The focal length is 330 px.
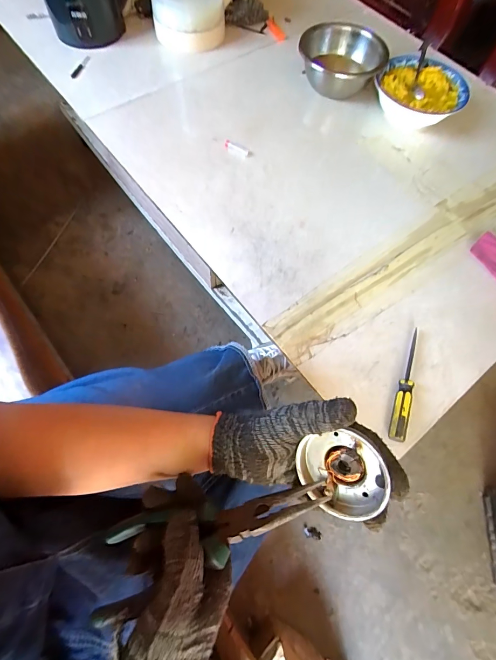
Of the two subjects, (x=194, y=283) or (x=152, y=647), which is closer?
(x=152, y=647)

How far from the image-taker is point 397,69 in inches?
25.37

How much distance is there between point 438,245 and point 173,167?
48.1 cm

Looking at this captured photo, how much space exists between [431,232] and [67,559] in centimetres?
65.6

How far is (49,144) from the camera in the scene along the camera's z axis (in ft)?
3.856

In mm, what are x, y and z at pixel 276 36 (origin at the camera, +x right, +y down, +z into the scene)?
(65, -665, 740)

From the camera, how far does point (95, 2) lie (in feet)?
2.252

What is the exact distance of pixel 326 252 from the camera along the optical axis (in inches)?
21.11

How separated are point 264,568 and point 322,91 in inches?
40.65

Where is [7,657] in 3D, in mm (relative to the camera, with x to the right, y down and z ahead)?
(-148, 202, 201)

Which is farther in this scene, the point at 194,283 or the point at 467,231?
the point at 194,283

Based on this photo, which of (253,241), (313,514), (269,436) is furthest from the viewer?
(313,514)

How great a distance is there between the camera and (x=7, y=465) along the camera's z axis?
0.275 m

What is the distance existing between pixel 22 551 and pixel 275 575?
2.180ft

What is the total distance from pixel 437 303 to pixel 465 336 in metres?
0.061

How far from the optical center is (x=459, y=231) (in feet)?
1.820

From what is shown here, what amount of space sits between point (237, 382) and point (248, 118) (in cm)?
57.5

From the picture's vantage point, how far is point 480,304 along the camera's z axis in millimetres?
495

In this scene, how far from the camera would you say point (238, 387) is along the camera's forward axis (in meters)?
0.356

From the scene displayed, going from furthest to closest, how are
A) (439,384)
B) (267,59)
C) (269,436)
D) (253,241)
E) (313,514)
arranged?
(313,514) → (267,59) → (253,241) → (439,384) → (269,436)

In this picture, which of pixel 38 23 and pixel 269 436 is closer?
pixel 269 436

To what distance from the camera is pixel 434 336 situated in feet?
1.578

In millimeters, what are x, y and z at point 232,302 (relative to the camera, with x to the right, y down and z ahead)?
(-44, -76, 894)
